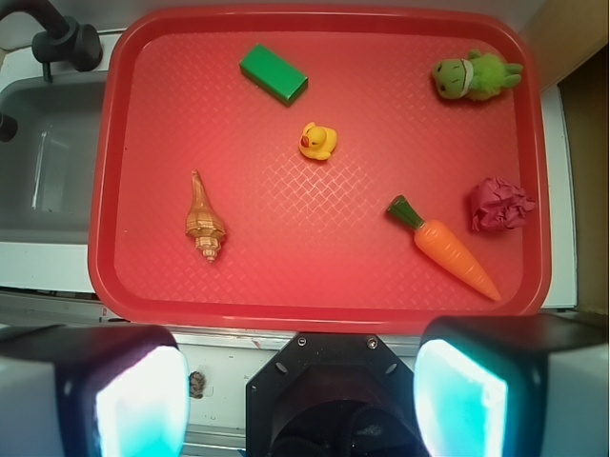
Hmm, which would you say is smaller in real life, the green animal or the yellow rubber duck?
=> The yellow rubber duck
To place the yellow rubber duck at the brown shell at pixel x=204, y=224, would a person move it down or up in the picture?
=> Down
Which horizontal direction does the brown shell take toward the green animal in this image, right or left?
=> Right
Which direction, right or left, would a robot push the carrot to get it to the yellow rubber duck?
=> Left
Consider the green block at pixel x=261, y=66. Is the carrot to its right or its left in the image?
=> Right
